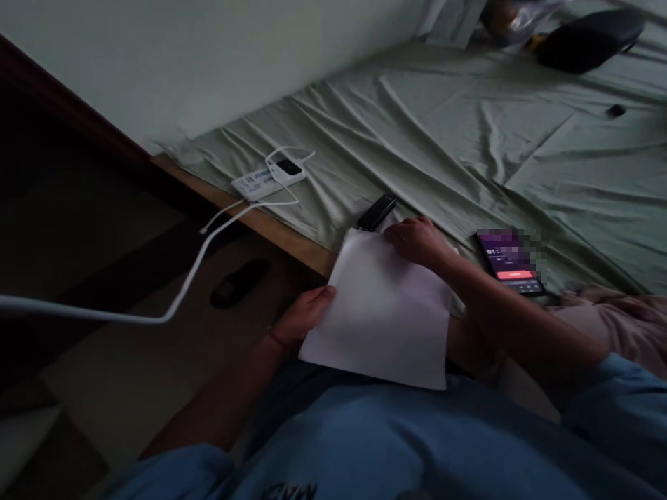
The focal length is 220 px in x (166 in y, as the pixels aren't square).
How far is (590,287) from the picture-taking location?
1.130 ft

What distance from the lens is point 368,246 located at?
391 millimetres

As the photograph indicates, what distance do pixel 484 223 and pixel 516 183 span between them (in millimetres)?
164

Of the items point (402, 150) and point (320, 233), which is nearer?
point (320, 233)

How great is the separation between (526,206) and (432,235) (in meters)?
0.294

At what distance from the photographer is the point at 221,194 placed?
50.1 cm

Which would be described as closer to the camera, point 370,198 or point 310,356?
point 310,356

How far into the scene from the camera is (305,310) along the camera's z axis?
13.27 inches

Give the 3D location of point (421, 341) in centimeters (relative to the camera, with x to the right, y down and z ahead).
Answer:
(12.8, 17.3, 30.3)

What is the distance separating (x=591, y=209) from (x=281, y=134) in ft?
2.469

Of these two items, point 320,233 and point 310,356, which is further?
point 320,233

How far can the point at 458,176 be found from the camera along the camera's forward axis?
0.484 metres

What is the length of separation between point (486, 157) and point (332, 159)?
37.1 centimetres

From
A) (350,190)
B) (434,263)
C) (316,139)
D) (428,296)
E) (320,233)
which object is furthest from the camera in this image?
(316,139)

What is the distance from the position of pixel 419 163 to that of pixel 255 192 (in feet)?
1.243

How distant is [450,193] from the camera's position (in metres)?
0.467

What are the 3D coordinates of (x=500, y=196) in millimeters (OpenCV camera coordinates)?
(364, -153, 453)

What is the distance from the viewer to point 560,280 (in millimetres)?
365

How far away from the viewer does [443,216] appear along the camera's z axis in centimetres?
44.2

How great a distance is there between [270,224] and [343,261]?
0.186 metres

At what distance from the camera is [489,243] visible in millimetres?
393

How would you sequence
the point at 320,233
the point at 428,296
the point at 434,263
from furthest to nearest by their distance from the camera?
the point at 320,233 → the point at 428,296 → the point at 434,263

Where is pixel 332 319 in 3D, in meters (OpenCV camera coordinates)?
(-0.001, 0.144, 0.342)
